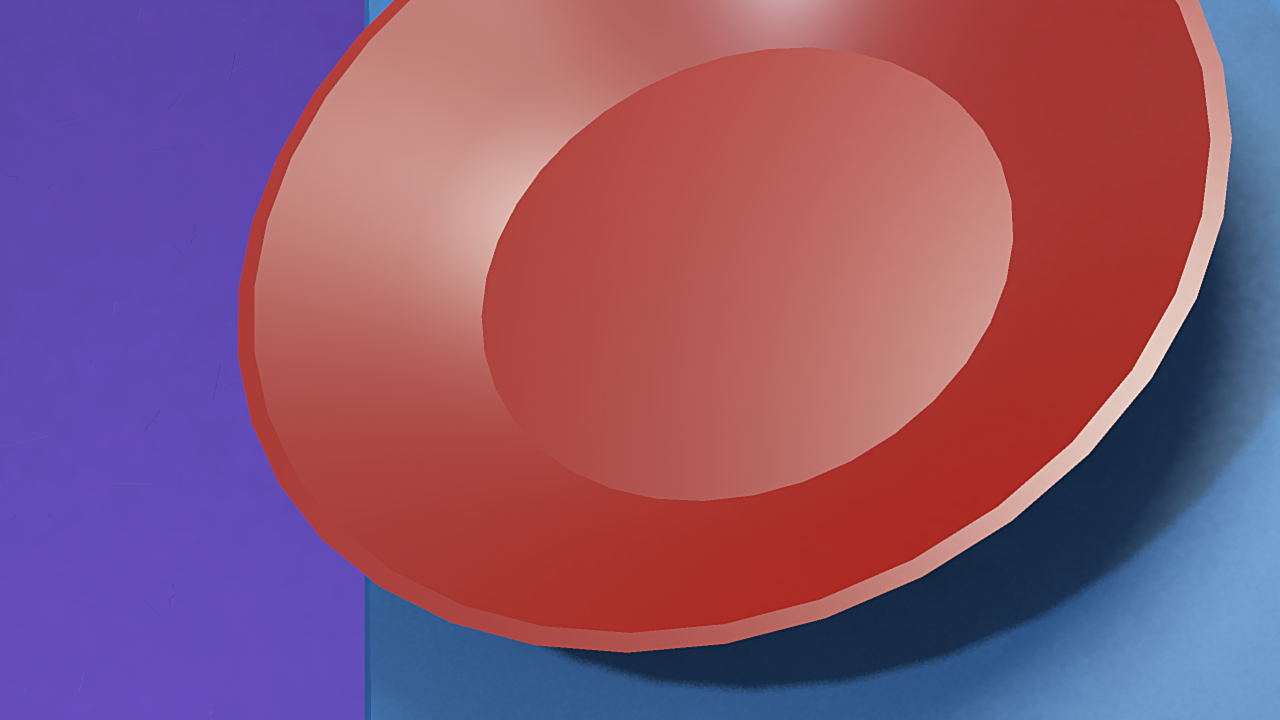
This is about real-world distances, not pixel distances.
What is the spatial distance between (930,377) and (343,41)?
4.480 feet

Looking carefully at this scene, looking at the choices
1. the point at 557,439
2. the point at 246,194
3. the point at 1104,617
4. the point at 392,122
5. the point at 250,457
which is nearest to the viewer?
the point at 1104,617

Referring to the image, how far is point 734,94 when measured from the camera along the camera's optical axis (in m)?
0.37

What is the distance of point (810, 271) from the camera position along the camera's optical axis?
34.6 centimetres

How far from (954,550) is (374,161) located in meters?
0.14

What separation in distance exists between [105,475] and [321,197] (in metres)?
1.16

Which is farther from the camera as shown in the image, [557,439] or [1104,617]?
[557,439]

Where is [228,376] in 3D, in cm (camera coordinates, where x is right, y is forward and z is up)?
(-29.0, 148.7, -1.2)

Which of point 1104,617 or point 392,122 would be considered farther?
point 392,122

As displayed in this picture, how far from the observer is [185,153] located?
5.343ft

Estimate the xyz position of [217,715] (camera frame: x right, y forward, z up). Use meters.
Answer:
(-0.266, 1.331, -0.224)

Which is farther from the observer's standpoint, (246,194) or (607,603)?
(246,194)

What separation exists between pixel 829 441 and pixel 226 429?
3.862 feet

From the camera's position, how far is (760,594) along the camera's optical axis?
11.66 inches

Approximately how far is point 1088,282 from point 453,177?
0.12 meters

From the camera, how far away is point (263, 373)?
0.34 metres

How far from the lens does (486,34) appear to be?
1.255 ft

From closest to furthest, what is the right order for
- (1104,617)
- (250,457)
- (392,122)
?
(1104,617) < (392,122) < (250,457)

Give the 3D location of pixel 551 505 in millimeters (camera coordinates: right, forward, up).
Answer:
(-14, 332, -23)

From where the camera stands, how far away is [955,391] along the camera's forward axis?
1.059ft

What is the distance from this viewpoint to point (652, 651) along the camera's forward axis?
0.32 metres

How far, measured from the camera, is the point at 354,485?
330 millimetres

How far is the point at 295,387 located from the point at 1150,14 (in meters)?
0.15
